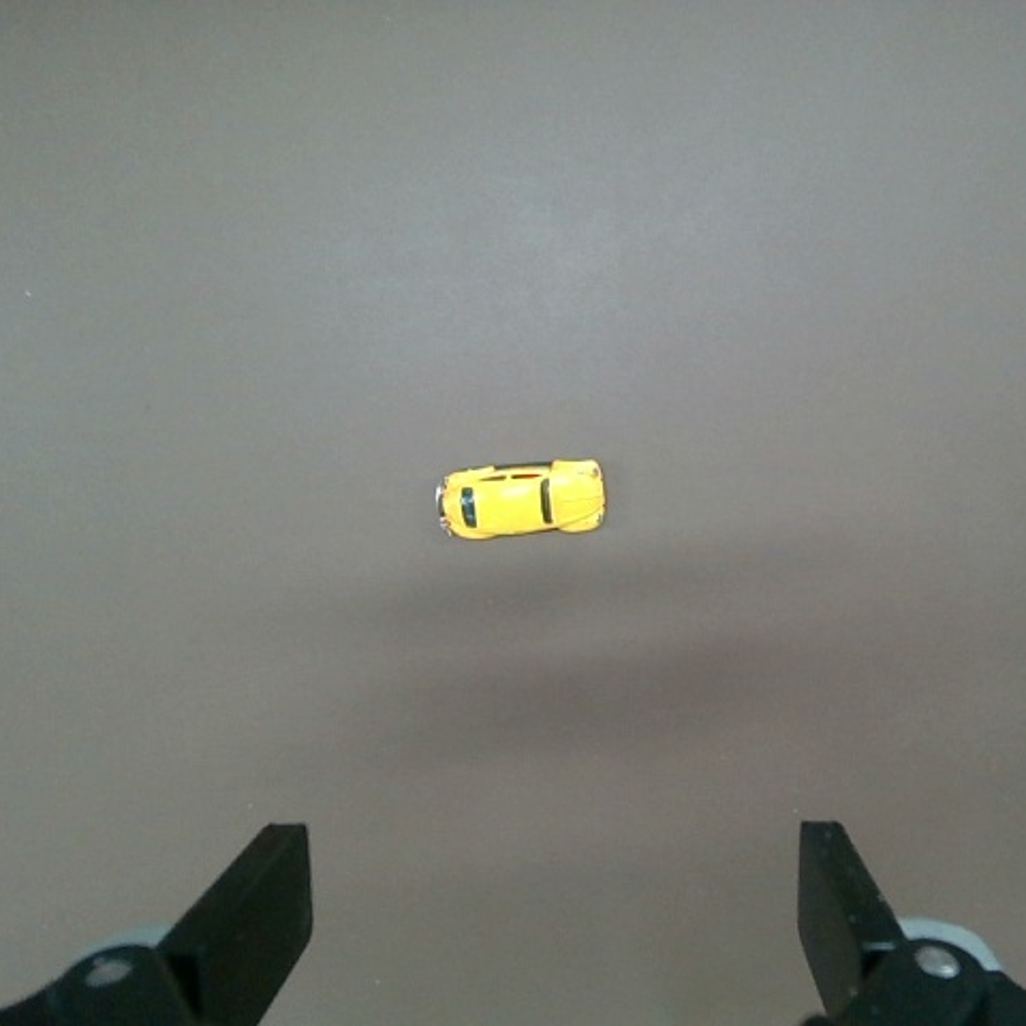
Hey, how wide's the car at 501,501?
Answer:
4.5 centimetres
